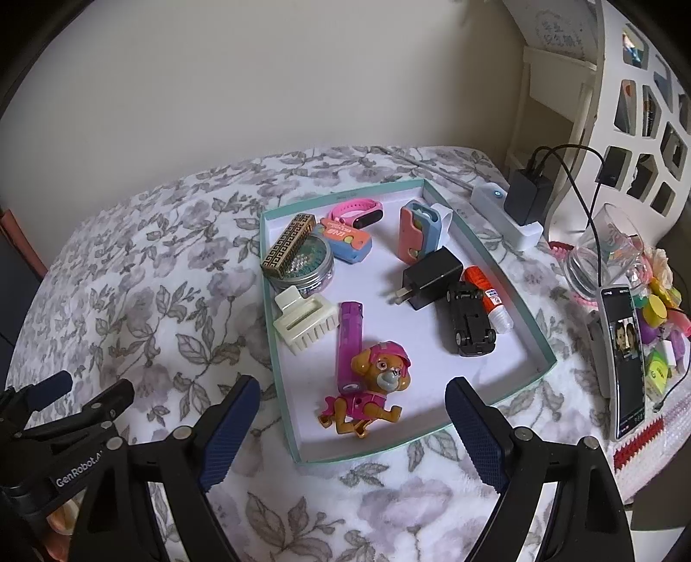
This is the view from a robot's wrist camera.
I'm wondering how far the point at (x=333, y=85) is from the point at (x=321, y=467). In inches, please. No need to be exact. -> 23 in
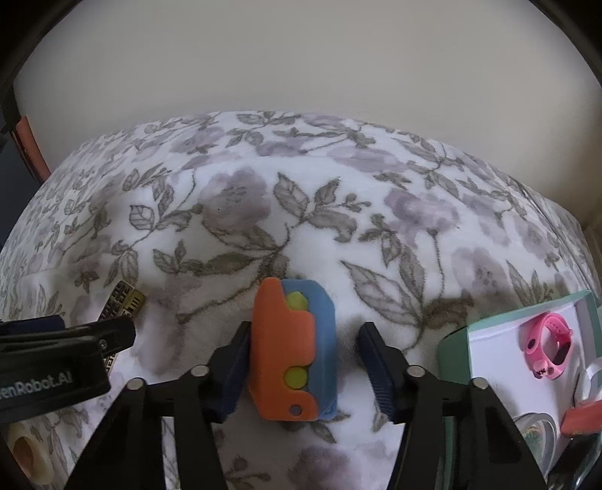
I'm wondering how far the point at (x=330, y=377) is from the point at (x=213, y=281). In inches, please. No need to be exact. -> 4 in
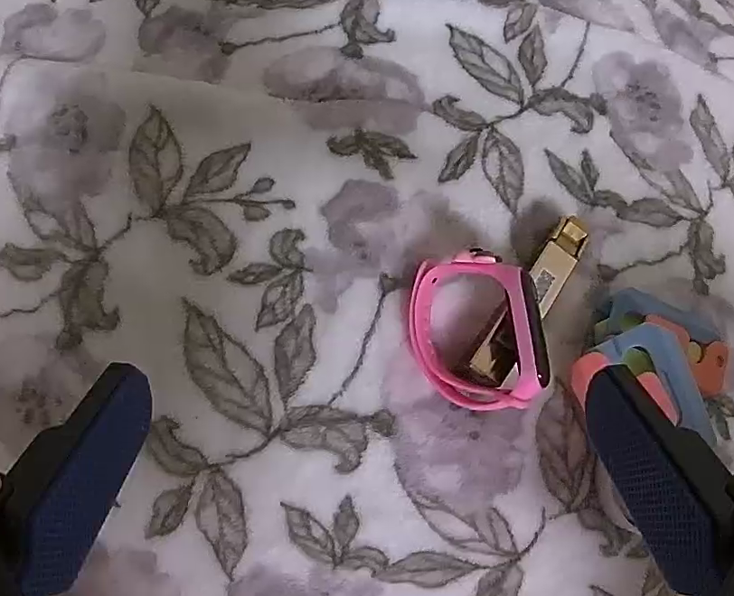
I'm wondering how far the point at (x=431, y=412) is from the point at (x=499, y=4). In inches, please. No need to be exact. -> 9 in
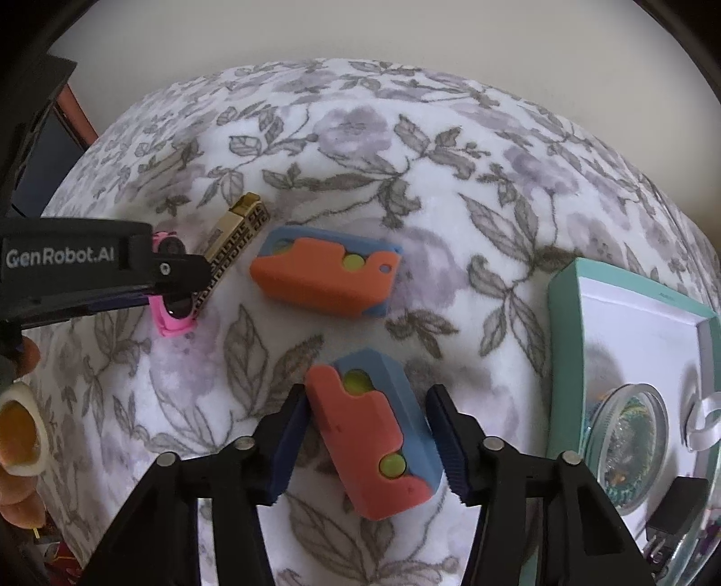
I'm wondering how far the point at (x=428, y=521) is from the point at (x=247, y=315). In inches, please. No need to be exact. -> 5 in
